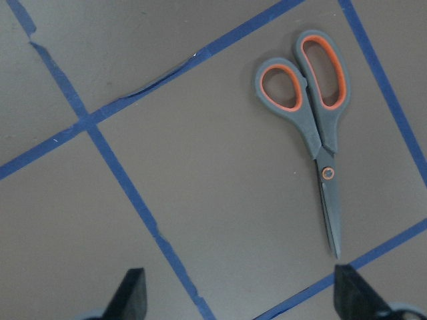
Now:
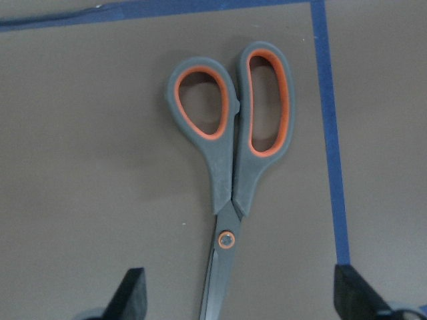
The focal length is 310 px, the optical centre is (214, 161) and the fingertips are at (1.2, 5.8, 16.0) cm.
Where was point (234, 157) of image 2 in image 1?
[314, 116]
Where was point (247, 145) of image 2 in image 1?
[320, 104]
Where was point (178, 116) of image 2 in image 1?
[268, 104]
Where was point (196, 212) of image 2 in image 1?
[300, 162]
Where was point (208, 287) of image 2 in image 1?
[326, 208]
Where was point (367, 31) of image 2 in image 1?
out of view
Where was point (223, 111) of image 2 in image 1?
[296, 89]
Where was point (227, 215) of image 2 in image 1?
[323, 157]
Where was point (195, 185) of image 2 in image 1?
[294, 144]
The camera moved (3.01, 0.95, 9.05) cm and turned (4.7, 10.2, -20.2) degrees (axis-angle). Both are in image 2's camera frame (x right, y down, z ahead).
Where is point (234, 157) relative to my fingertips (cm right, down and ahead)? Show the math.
Same point in image 1: (314, 116)
Lens distortion: small
With the camera's turn undone = (314, 116) rotated by (-4.7, -10.2, 20.2) degrees = (261, 169)
Parallax in x = 261 - 234 = 27 px
Pixels from centre = 261 - 214 = 47 px
Depth = (focal length * move right - pixels from centre * move ahead) / parallax = (310 * 3.01 - 47 * 9.05) / 27 = (933.1 - 425.35) / 27 = 507.75 / 27 = 18.8 cm
Right of the camera = (x - centre x) * depth / focal length = (234 - 214) * 18.8 / 310 = 1.2 cm
Down from the camera = (y - centre y) * depth / focal length = (157 - 161) * 18.8 / 310 = -0.2 cm
Offset = (right, down, depth) - fingertips = (1.2, -0.2, 18.8) - (1.2, 5.8, 16.0) = (0.0, -6.0, 2.8) cm
Between the fingers? no
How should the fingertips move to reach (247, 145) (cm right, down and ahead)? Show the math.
Same point in image 1: (320, 104)
Lens distortion: small
With the camera's turn undone = (320, 104) rotated by (-4.7, -10.2, 20.2) degrees = (270, 160)
Parallax in x = 270 - 247 = 23 px
Pixels from centre = 270 - 214 = 56 px
Depth = (focal length * move right - pixels from centre * move ahead) / parallax = (310 * 3.01 - 56 * 9.05) / 23 = (933.1 - 506.8) / 23 = 426.3 / 23 = 18.5 cm
Right of the camera = (x - centre x) * depth / focal length = (247 - 214) * 18.5 / 310 = 2.0 cm
Down from the camera = (y - centre y) * depth / focal length = (145 - 161) * 18.5 / 310 = -1.0 cm
Offset = (right, down, depth) - fingertips = (2.0, -1.0, 18.5) - (1.2, 5.8, 16.0) = (0.8, -6.8, 2.5) cm
Between the fingers? no
